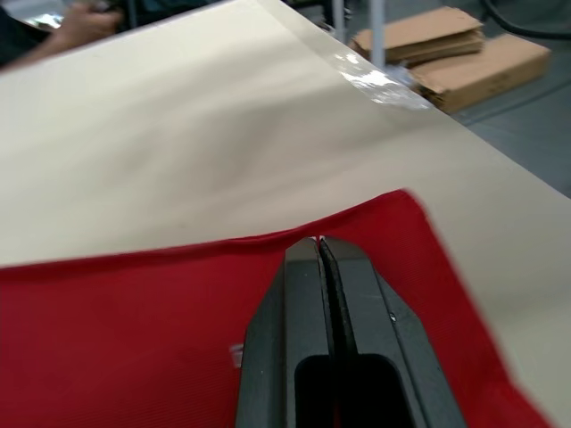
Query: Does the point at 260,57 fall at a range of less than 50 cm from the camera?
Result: Yes.
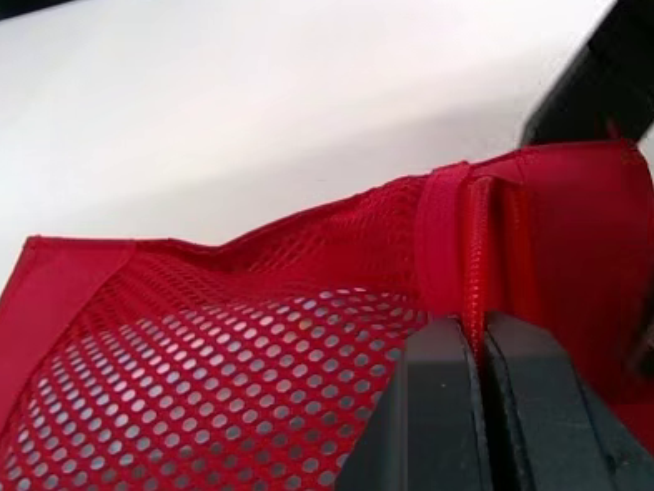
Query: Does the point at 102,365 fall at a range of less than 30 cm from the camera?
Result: Yes.
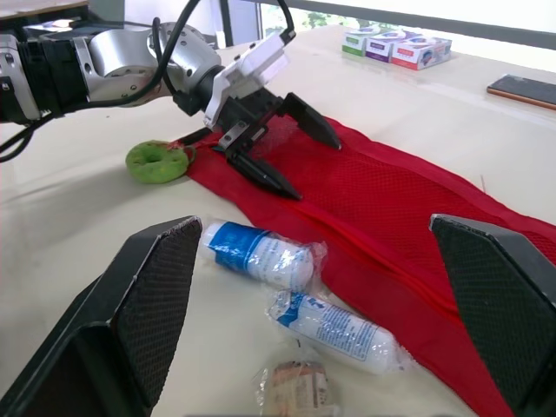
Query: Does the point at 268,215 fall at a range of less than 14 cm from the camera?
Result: No.
